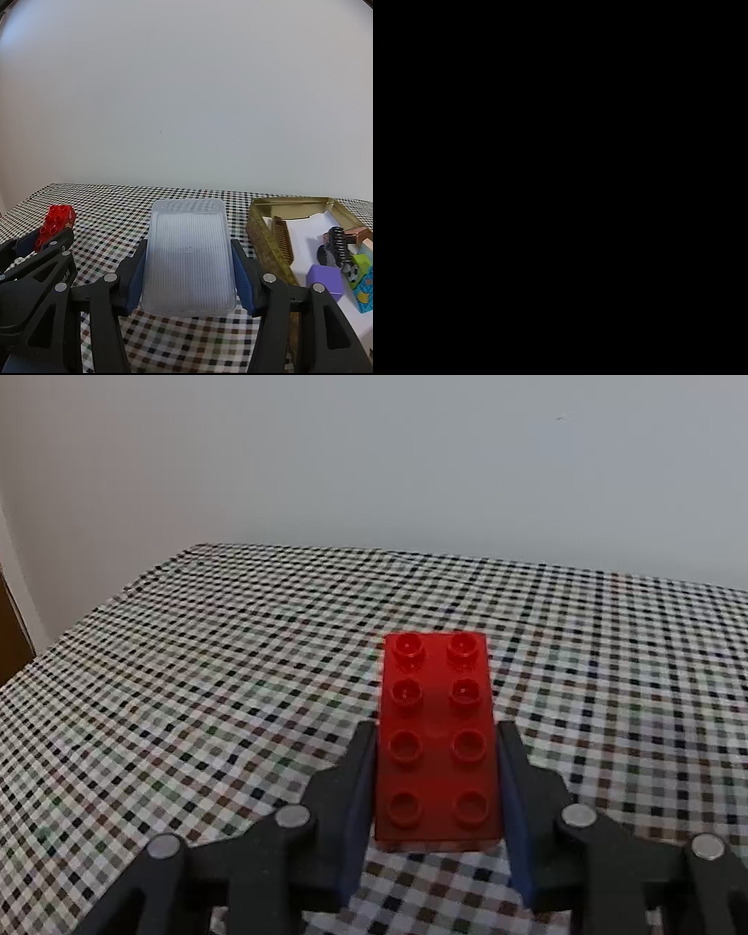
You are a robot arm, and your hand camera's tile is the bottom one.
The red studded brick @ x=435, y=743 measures 3.2 cm across.
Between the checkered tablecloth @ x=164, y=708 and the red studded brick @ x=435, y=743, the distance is 27.7 cm.
